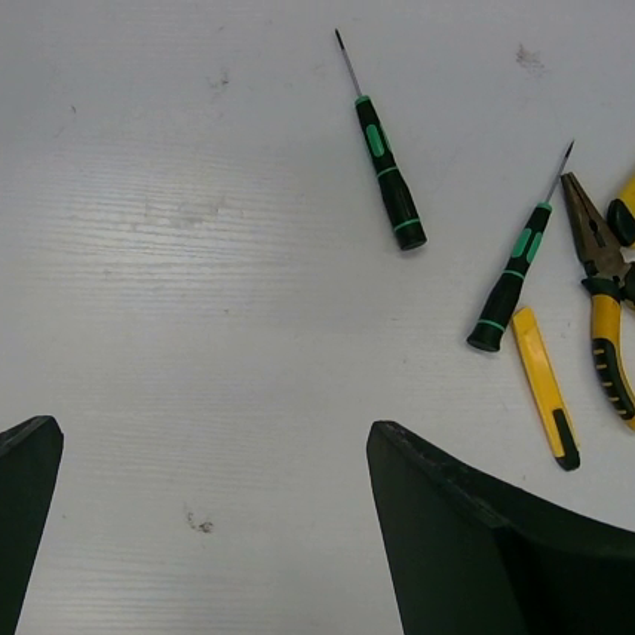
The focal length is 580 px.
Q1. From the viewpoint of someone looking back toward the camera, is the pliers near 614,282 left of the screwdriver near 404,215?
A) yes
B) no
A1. A

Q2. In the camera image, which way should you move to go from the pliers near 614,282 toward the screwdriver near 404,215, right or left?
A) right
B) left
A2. B

